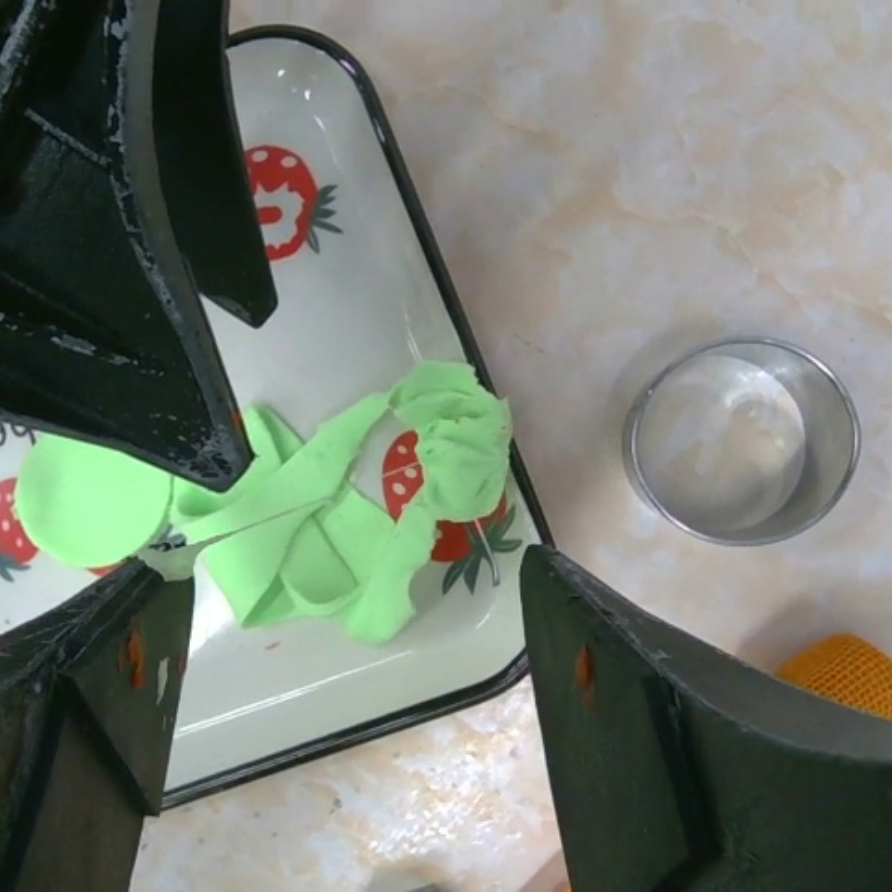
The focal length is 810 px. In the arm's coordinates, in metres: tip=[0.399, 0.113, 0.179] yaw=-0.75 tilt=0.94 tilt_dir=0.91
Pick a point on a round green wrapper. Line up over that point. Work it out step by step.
Round green wrapper: at (90, 493)
Spot straight below the gripper: (404, 535)
Error right in the picture ≈ -0.127 m
Error up in the picture ≈ 0.014 m
Picture right, in the arm's axes = (cos(yaw), sin(yaw)) = (cos(-0.75), sin(-0.75)) = (0.732, -0.682)
Picture up, in the arm's axes = (-sin(yaw), cos(yaw)) = (0.682, 0.732)
Move = error right × picture right + error up × picture up = -0.127 × (0.732, -0.682) + 0.014 × (0.682, 0.732) = (-0.083, 0.097) m
Target = tip + move = (0.399, 0.113) + (-0.083, 0.097) = (0.316, 0.210) m
Length of the move = √((-0.083)² + 0.097²) = 0.128 m
Already lined up (within 0.02 m)? 0.128 ≥ 0.02, so no
